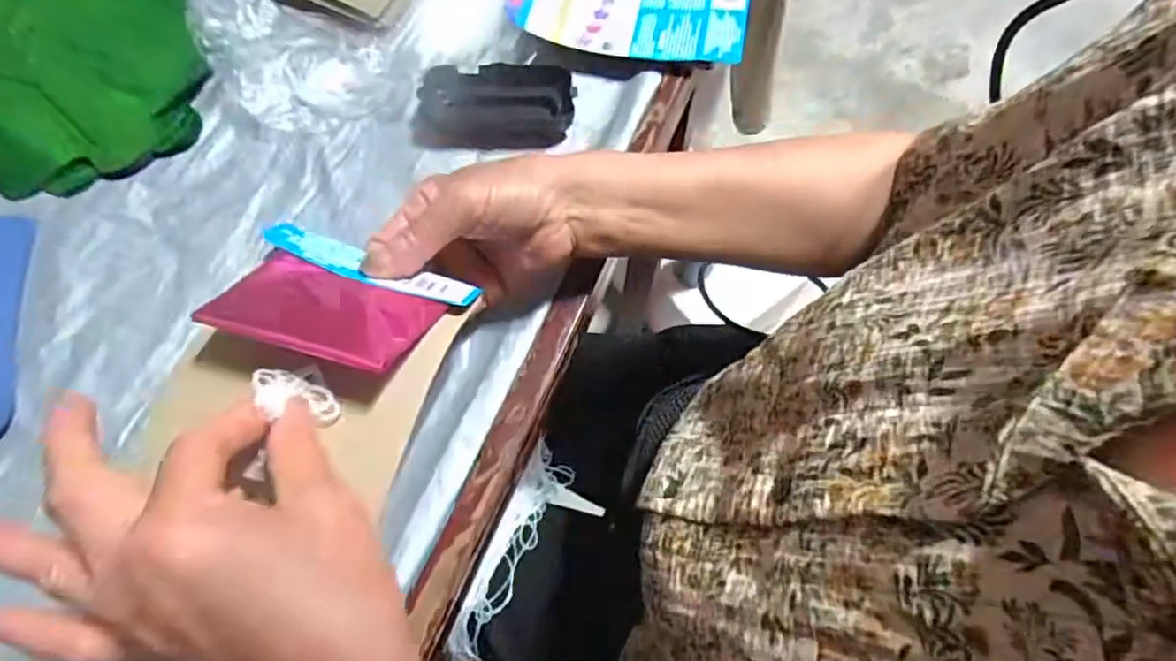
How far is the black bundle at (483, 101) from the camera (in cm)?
46.5
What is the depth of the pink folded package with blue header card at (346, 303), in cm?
31.0
